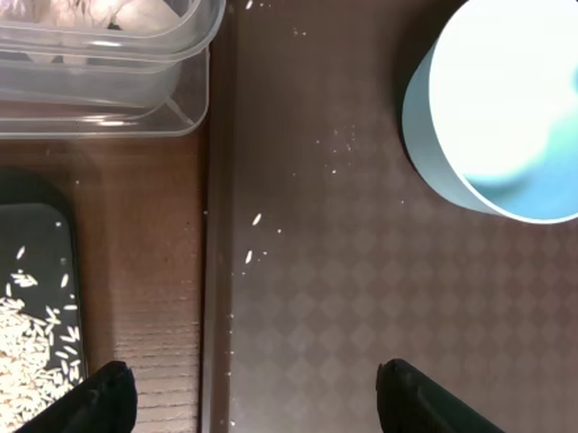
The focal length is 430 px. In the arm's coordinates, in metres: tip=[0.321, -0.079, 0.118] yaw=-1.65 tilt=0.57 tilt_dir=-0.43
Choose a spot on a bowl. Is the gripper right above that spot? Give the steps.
Bowl: pixel (519, 139)
Where the gripper would land: (197, 315)
Offset right in the image ~ 0.189 m
Offset up in the image ~ 0.102 m
Image right, in the arm's axes = (cos(yaw), sin(yaw)) = (cos(-1.65), sin(-1.65)) = (-0.079, -0.997)
Image up, in the arm's axes = (-sin(yaw), cos(yaw)) = (0.997, -0.079)
Move = offset right * image right + offset up * image up = 0.189 * (-0.079, -0.997) + 0.102 * (0.997, -0.079) = (0.087, -0.196) m
New position = tip + move = (0.321, -0.079) + (0.087, -0.196) = (0.408, -0.275) m
Distance to move = sqrt(0.087**2 + (-0.196)**2) = 0.214 m
Lined up (within 0.02 m)? 0.214 >= 0.02, so no
